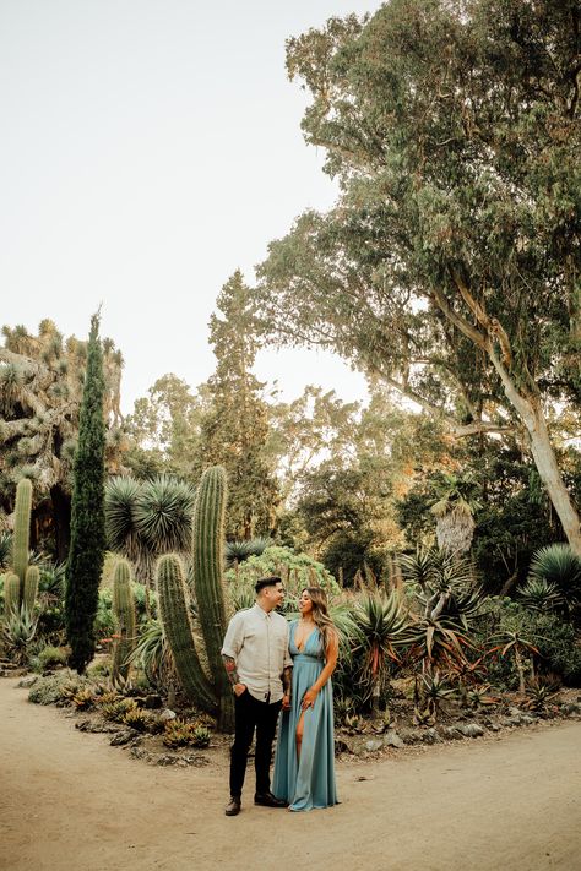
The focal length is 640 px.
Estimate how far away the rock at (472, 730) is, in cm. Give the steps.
Opposite edges: (456, 730), (484, 730)
True size ~ 34.2 cm
Size in pixels = 484 - 456 = 28 px
Depth = focal length * true size / size in pixels = 640 * 34.2 / 28 = 781.7 cm
